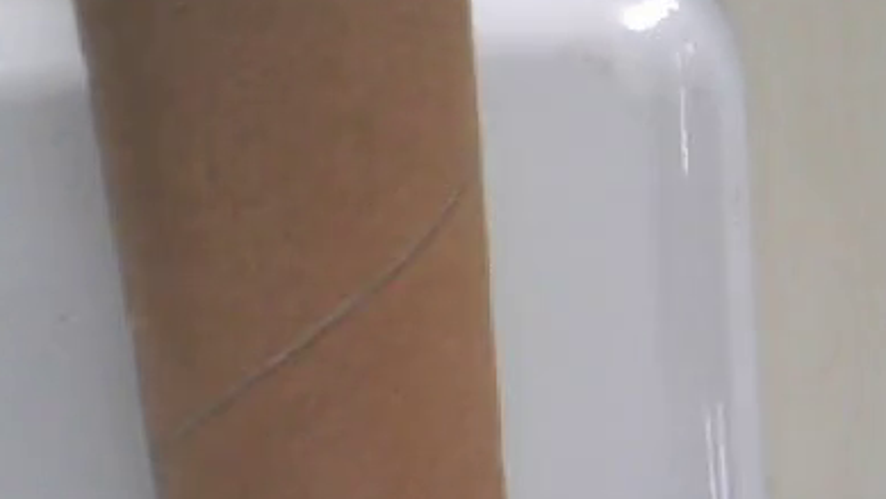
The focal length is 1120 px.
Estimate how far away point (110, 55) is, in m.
0.126
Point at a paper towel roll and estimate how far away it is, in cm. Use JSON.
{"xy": [276, 28], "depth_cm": 12.1}
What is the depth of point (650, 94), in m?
0.223
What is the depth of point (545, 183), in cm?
21.5
